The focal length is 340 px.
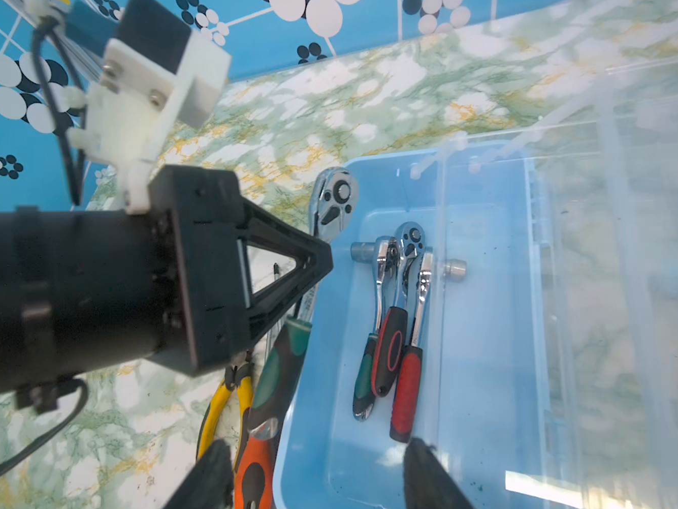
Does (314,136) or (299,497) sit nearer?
(299,497)

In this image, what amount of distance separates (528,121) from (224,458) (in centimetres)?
38.9

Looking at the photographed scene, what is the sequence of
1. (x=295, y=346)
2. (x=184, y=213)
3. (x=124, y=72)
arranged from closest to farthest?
1. (x=184, y=213)
2. (x=124, y=72)
3. (x=295, y=346)

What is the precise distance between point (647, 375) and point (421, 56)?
0.391 m

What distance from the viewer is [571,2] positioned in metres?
0.431

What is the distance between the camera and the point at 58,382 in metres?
0.108

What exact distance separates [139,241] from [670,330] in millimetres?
328

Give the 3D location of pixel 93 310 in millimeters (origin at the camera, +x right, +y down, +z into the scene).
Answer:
(-82, 18, 108)

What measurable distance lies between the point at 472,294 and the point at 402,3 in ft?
1.275

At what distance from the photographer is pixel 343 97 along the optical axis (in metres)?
0.469

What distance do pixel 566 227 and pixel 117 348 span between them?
1.079ft

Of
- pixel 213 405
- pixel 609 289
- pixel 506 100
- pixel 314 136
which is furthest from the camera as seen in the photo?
pixel 314 136

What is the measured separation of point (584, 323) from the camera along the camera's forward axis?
26.4 cm

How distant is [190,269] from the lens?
0.111m

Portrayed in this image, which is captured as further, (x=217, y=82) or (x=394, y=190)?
(x=394, y=190)

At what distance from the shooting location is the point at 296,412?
0.773 ft

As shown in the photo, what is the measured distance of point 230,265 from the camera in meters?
0.124

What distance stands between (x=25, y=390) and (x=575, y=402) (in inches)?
11.96

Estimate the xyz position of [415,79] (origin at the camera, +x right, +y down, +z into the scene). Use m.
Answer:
(0.093, -0.204, 0.436)

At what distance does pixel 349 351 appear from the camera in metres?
0.309

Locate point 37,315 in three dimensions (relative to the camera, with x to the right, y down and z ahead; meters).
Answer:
(-0.093, 0.017, 0.097)

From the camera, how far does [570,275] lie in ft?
0.924
